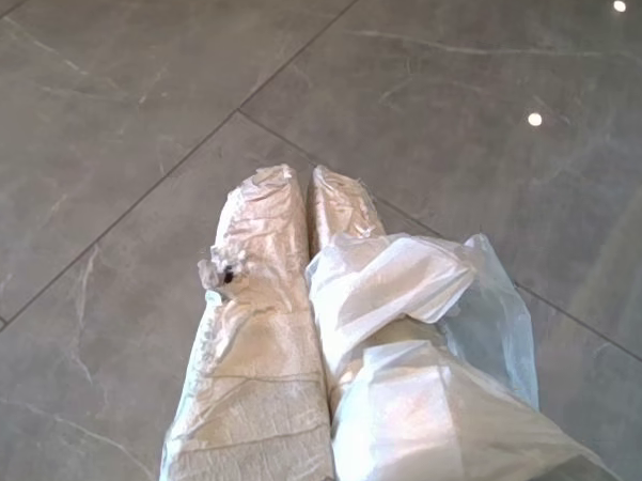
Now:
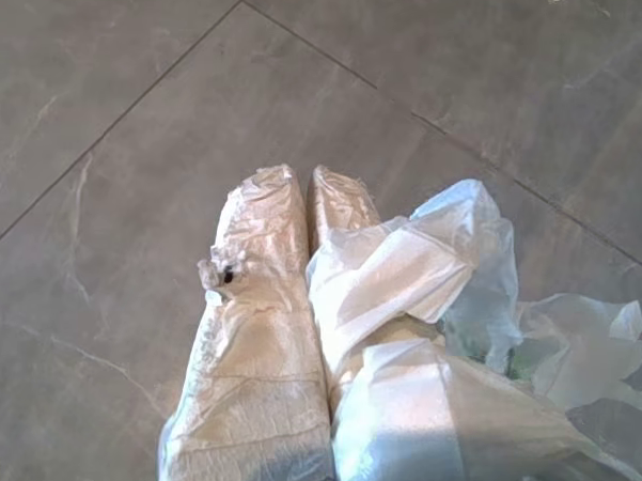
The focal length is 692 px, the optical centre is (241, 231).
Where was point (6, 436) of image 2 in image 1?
out of view
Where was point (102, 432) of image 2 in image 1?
out of view
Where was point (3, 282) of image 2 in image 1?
[10, 363]
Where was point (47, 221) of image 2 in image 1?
[54, 306]
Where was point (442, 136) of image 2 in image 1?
[422, 227]
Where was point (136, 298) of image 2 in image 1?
[136, 378]
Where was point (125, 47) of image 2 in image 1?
[131, 151]
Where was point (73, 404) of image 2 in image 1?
out of view
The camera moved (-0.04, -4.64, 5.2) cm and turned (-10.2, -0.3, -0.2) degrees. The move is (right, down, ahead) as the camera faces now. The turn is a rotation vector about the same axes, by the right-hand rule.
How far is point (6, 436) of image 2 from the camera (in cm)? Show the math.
In image 1: out of view, so can't triangulate
Depth ≈ 67.2 cm
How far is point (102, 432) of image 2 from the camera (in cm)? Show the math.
In image 1: out of view, so can't triangulate
Depth ≈ 67.1 cm
